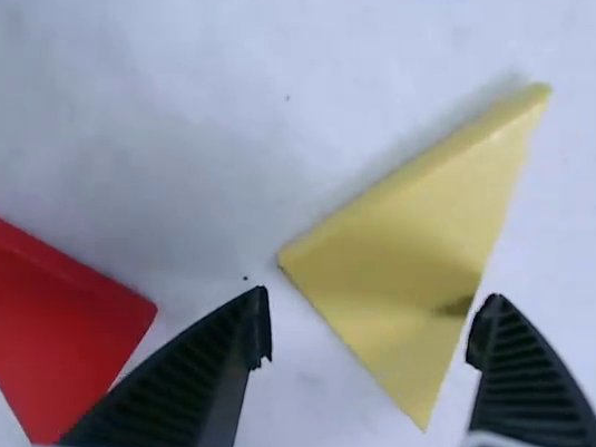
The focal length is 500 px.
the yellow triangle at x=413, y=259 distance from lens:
124 millimeters
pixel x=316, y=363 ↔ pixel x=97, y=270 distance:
65 millimeters
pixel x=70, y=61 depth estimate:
112 millimeters
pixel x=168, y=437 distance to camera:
83 millimeters
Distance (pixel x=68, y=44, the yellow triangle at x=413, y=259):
93 millimeters
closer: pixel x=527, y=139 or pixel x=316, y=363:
pixel x=527, y=139
